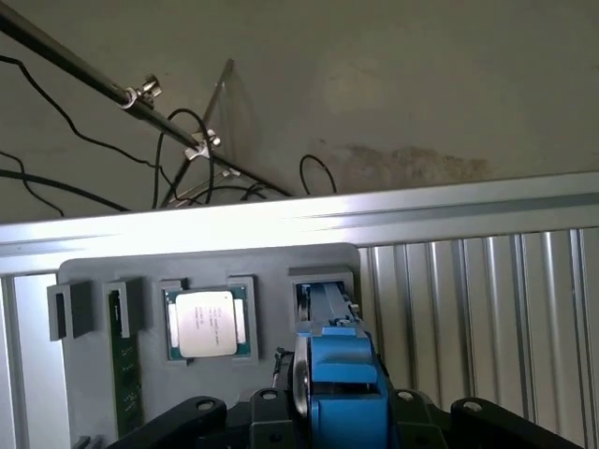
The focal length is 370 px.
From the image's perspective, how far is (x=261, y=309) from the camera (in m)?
0.249

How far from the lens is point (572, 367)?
0.254 meters

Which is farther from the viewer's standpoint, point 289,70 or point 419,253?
point 289,70

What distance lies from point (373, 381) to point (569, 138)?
1.302 meters

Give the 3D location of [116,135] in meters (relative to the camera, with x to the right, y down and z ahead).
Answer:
(-0.559, -0.287, 1.121)

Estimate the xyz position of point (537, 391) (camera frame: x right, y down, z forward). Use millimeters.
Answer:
(167, 114, 255)

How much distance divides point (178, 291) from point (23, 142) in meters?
1.221

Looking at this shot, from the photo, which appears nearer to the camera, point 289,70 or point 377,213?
point 377,213

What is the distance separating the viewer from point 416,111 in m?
1.099

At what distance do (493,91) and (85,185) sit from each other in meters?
1.271

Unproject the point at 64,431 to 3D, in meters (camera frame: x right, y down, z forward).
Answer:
(-0.167, 0.145, 0.259)

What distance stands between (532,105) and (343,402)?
1281 millimetres

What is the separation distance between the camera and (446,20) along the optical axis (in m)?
1.102

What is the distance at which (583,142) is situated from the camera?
108.4 cm

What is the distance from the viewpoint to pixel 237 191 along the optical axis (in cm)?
106.9

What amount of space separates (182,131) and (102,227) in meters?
0.398

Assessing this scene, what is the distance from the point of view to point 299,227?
25.5cm

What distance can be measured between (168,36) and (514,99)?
1.064 m

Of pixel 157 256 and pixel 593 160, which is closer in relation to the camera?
pixel 157 256

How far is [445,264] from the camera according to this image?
0.255 meters

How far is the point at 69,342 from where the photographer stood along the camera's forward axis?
252mm
